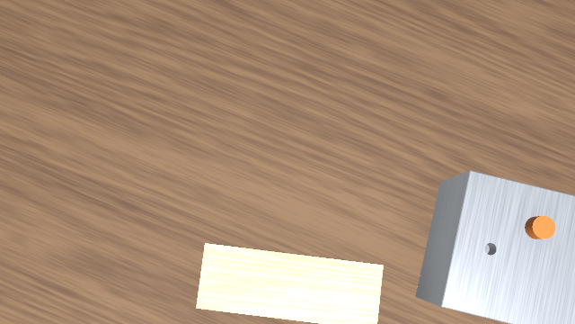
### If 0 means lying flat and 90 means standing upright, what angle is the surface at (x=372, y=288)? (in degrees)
0

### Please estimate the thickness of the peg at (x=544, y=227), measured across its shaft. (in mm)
13

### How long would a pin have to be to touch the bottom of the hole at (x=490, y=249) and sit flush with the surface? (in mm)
14

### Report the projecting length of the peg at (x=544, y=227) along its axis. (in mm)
12

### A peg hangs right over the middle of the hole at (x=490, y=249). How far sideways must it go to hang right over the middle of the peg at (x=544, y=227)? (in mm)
30

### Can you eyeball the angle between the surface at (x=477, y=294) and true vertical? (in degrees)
90

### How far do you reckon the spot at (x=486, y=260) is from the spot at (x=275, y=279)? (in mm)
127

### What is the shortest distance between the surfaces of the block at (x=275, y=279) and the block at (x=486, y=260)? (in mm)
32

